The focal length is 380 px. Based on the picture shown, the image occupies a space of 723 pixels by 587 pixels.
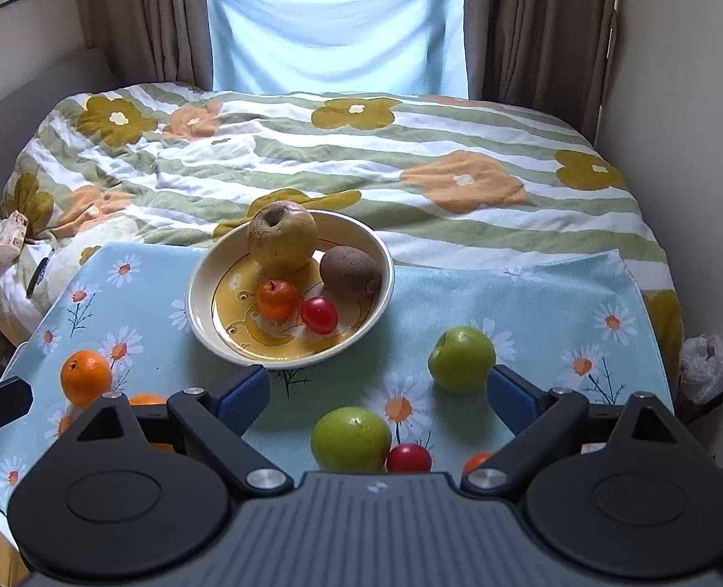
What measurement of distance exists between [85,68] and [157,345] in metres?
1.592

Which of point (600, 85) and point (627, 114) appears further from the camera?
point (600, 85)

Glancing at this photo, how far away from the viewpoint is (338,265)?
1.121 feet

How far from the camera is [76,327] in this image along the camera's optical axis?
35.0cm

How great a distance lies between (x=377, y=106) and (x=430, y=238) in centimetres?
61.2

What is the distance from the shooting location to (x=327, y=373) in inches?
12.32

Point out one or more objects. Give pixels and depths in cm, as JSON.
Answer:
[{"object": "fruit bowl", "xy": [204, 323], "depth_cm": 32.3}]

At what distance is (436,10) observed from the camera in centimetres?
114.7

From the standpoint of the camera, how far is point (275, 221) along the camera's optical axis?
35.8 centimetres

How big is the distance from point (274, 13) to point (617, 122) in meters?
1.397

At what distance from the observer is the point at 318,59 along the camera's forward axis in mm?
1352

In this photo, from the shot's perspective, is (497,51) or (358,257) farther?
(497,51)

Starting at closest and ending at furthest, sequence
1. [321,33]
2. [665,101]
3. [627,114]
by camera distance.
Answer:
1. [665,101]
2. [627,114]
3. [321,33]

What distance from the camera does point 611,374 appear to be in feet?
0.947

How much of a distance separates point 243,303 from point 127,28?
1633 mm

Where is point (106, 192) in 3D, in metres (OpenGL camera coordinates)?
(-0.754, 0.290, -0.893)

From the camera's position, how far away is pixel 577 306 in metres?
0.344

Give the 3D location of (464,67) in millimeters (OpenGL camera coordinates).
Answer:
(419, 935, -1317)
